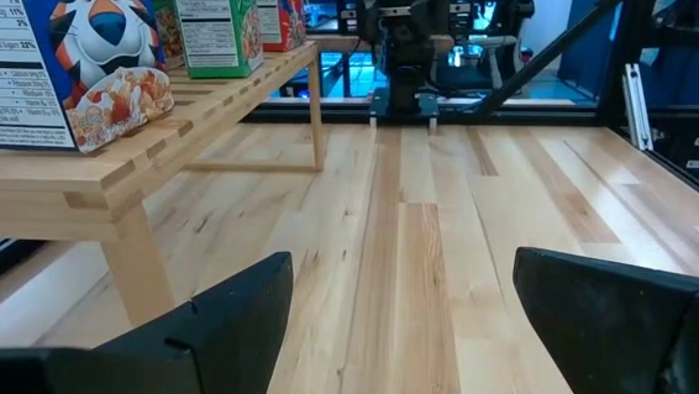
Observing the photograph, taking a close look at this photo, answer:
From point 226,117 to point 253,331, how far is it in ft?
0.61

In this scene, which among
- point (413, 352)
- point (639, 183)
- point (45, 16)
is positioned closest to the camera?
point (45, 16)

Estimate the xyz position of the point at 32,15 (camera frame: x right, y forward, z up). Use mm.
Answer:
(-110, 143, 63)

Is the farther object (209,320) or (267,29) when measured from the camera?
(267,29)

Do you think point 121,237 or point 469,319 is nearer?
point 121,237

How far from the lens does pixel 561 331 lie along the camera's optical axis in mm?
83

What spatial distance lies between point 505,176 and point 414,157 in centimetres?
13.3

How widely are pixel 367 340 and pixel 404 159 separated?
1.107 feet

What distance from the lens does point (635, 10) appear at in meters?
0.60

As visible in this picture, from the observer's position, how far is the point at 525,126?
2.294 feet

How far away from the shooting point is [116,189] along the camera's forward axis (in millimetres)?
155

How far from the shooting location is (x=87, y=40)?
16.2cm

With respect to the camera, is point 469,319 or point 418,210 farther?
point 418,210

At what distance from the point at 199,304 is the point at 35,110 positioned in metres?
0.14

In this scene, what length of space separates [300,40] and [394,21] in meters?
0.15

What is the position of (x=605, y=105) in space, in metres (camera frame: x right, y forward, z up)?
(0.447, 0.674, 0.159)

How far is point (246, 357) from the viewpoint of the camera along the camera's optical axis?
0.257 feet

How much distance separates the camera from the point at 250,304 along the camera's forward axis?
0.263 feet

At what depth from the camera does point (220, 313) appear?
7.1cm

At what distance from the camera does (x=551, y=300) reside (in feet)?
0.28

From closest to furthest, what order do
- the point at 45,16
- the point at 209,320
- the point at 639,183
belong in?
1. the point at 209,320
2. the point at 45,16
3. the point at 639,183

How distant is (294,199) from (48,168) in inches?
13.24

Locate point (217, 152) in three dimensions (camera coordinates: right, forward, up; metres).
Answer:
(-0.202, 0.624, 0.068)
